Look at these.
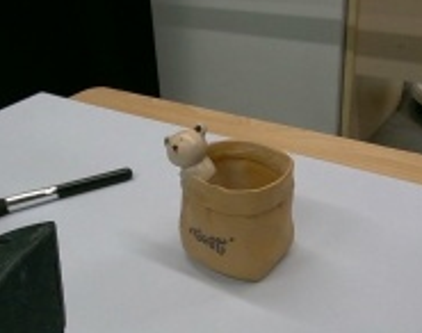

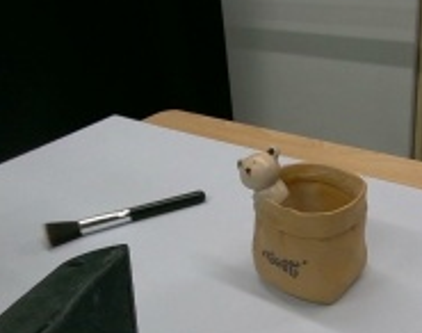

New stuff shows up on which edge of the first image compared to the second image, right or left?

Right.

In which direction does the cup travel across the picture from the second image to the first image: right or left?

Left.

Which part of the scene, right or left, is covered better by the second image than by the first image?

Left.

